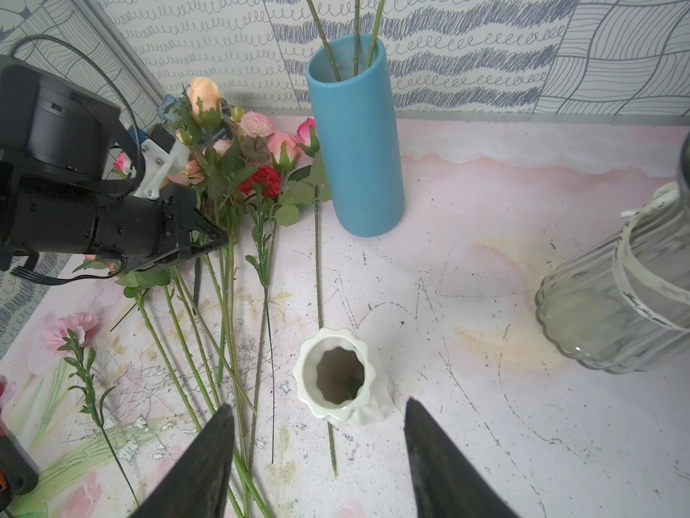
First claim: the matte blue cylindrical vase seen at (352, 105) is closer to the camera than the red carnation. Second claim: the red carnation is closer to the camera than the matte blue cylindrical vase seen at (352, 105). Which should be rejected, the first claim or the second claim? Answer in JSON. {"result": "the second claim"}
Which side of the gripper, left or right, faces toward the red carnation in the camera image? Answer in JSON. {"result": "left"}
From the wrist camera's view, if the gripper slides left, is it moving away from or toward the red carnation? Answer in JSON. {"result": "toward"}
